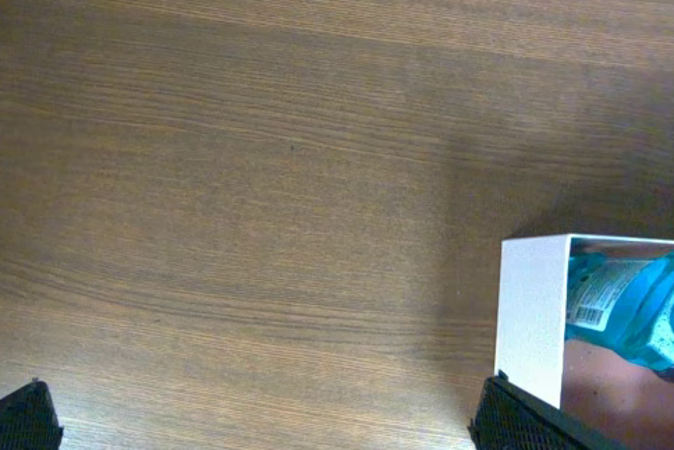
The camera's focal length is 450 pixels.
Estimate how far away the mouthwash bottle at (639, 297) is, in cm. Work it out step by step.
True size ~ 6.7 cm
Endpoints: (639, 259), (639, 364)
Apparent size = 364 - 259 = 105 px
Distance from the camera = focal length * true size / apparent size = 450 * 6.7 / 105 = 28.7 cm
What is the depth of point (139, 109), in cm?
40.9
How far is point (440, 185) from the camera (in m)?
0.394
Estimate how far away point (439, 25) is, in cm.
40.0
